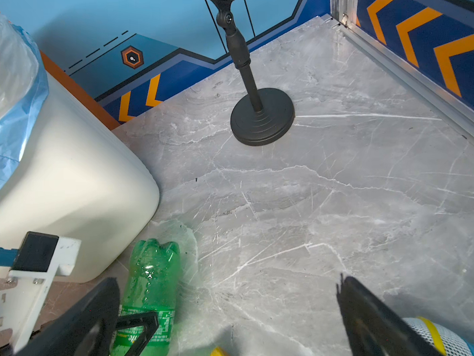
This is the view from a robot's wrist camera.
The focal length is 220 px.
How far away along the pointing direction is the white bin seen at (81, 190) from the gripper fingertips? 163 millimetres.
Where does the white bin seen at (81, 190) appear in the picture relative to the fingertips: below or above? Above.
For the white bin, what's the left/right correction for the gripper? 172 millimetres to the left.
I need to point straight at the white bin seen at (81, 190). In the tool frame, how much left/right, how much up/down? 172 millimetres to the left, 62 millimetres down.
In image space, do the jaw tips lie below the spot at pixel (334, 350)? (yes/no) No.
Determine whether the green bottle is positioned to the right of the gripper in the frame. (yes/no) No.
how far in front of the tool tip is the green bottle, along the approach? 136 millimetres.
